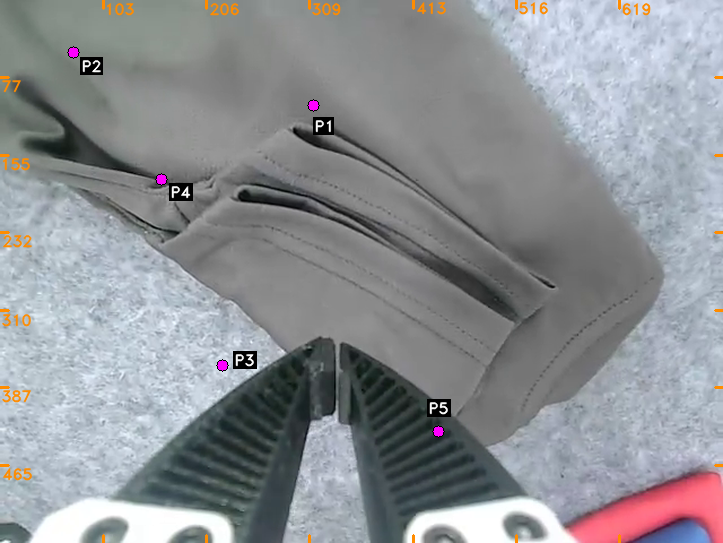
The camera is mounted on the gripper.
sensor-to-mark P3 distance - 211 mm
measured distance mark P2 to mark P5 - 163 mm
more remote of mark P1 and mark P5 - mark P1
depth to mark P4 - 173 mm
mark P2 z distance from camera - 164 mm
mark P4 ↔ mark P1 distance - 57 mm
